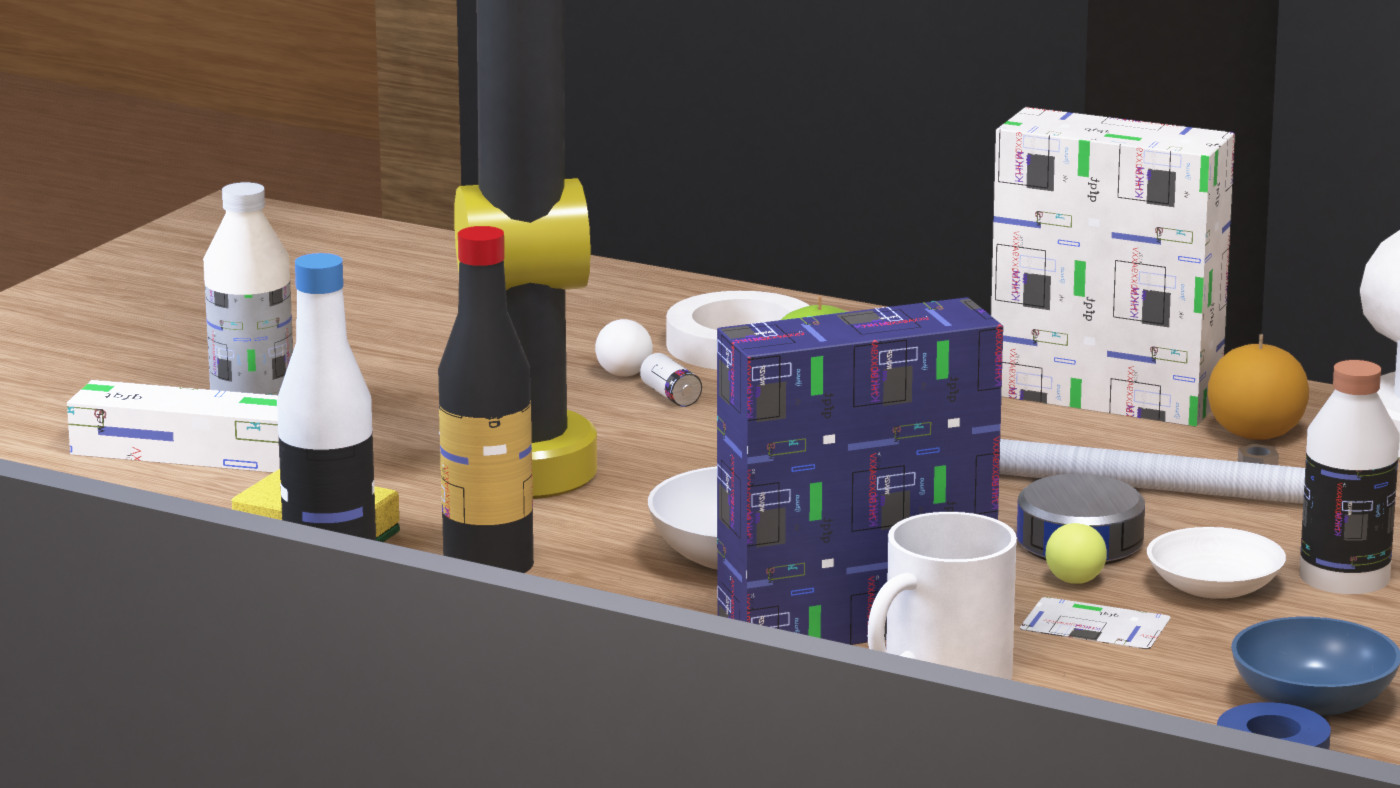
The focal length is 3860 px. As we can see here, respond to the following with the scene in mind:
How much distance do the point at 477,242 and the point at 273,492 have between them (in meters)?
0.26

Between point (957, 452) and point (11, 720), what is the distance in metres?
0.61

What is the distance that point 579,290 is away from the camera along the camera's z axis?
10.090 feet

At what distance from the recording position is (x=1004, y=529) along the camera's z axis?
238.2 centimetres

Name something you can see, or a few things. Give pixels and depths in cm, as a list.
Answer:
- bottle (1350, 486): 248.5 cm

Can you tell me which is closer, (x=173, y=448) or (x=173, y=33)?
(x=173, y=448)

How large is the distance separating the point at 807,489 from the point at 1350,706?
0.36m

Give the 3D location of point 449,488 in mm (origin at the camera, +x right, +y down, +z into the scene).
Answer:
(-164, 62, 2523)

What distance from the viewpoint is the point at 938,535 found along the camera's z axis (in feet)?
7.89

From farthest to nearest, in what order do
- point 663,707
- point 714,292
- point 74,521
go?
1. point 714,292
2. point 74,521
3. point 663,707

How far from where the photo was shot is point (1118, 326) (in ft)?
9.16

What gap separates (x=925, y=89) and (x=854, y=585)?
44.49 inches

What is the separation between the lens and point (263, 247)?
9.050ft

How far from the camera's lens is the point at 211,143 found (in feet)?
21.21

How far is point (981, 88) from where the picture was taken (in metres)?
3.45

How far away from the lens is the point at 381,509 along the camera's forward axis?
258.4 cm

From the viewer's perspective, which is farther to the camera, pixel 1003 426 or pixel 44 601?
pixel 1003 426

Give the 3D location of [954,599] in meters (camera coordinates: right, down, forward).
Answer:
(0.154, 0.125, 2.340)
